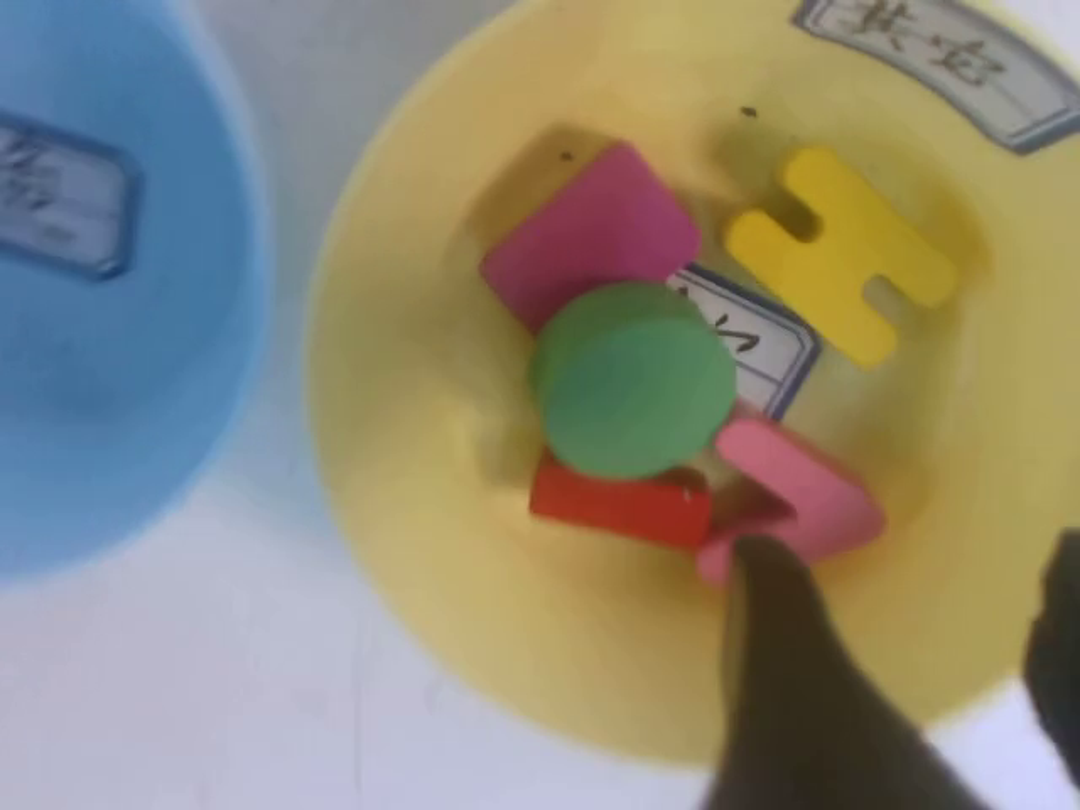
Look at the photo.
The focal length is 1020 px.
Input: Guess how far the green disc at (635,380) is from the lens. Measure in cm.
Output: Approx. 16.3cm.
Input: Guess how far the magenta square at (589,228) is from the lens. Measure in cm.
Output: Approx. 16.7cm.
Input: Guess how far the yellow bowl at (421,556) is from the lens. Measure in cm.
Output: Approx. 16.7cm.
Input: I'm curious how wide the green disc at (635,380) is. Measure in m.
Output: Approx. 0.031m.
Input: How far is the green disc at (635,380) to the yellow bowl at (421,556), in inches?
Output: Approx. 1.8in.
